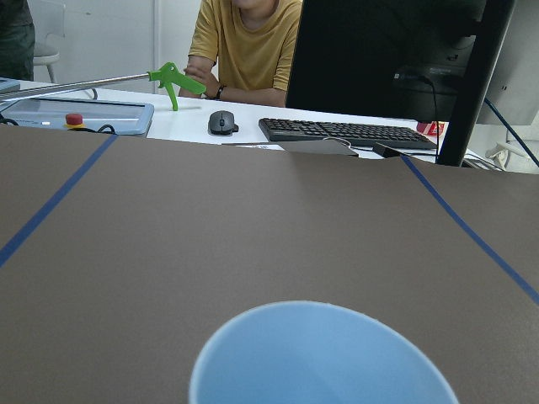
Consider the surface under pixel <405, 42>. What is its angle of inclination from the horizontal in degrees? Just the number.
87
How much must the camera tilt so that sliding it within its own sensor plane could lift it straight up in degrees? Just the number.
27
